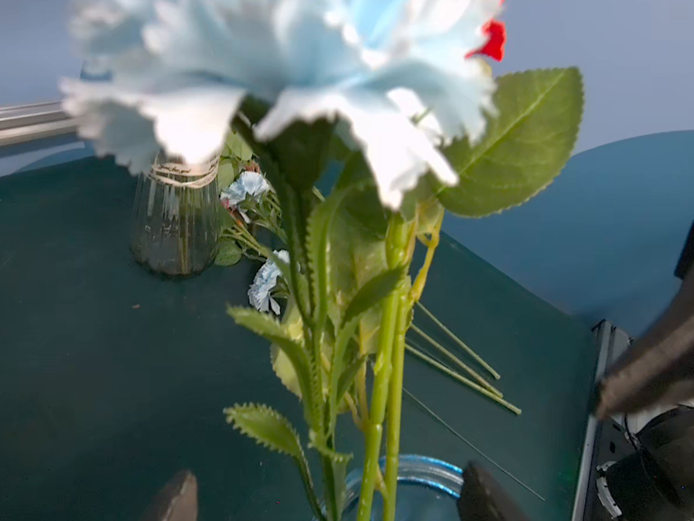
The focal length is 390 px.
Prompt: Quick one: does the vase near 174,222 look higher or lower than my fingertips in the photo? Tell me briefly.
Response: The vase near 174,222 is higher in the photo.

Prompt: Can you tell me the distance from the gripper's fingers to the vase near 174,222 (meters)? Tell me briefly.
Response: The vase near 174,222 sits 0.345 meters from the gripper's fingertips.

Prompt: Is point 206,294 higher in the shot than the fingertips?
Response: Yes.

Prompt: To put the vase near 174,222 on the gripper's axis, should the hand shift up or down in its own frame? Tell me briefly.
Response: You'd move down.

